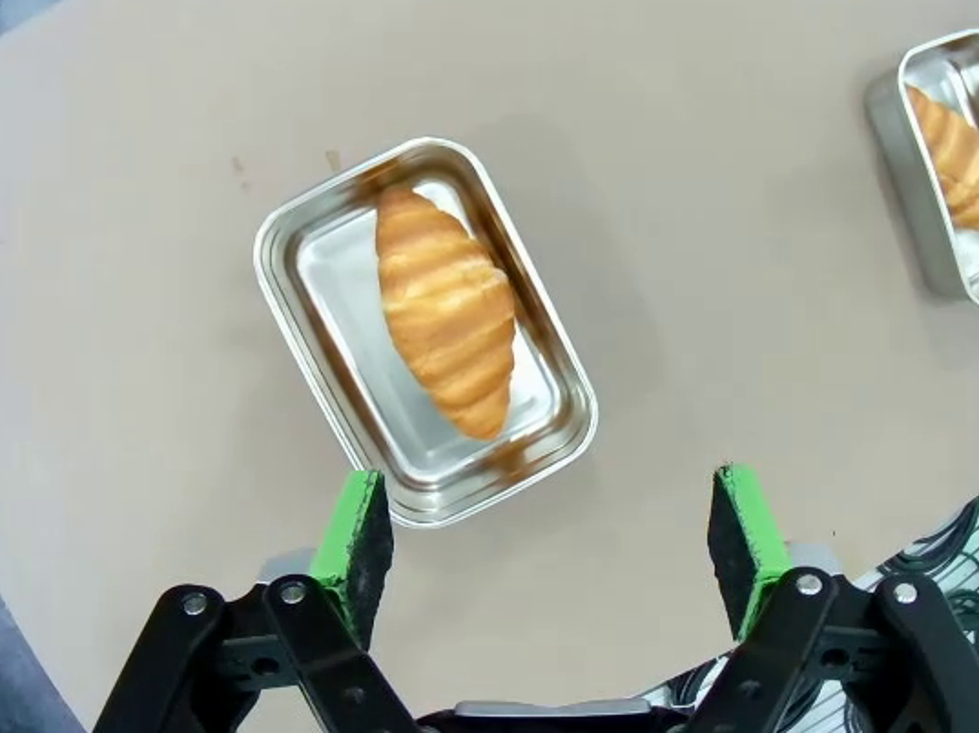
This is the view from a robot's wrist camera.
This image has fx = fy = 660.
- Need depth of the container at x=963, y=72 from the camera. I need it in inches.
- 16.1 inches
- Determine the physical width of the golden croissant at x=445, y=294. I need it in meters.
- 0.066 meters
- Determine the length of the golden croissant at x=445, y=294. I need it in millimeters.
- 121 millimeters
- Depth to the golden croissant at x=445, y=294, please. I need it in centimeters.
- 33.5 centimeters
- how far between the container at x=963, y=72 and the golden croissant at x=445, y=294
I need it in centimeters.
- 41.9 centimeters
